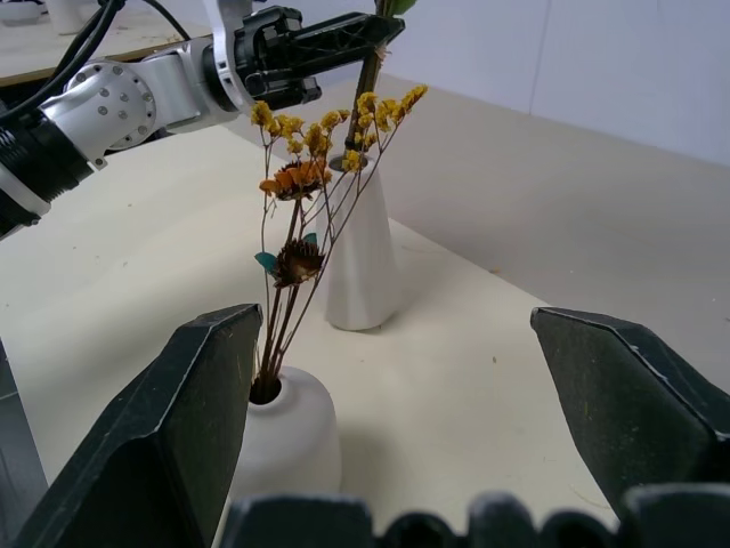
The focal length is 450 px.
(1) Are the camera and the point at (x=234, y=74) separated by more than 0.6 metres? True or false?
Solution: False
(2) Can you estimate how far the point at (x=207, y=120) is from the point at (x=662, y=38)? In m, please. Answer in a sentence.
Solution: distance from the point at (x=662, y=38) to the point at (x=207, y=120) is roughly 0.607 metres
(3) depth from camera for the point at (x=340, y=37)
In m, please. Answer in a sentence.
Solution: The camera sees the point at (x=340, y=37) at a depth of 0.277 metres.
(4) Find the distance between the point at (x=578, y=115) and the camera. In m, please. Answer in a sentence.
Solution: Seen from the camera, the point at (x=578, y=115) lies at a depth of 0.719 metres.
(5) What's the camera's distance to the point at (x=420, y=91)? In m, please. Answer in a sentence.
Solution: The photo places the point at (x=420, y=91) at a depth of 0.213 metres.
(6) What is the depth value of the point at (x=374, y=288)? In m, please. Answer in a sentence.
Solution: Looking through the camera, the point at (x=374, y=288) is about 0.366 metres away.
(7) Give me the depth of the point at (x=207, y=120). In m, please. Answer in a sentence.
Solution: The point at (x=207, y=120) sits 0.335 metres from the camera.
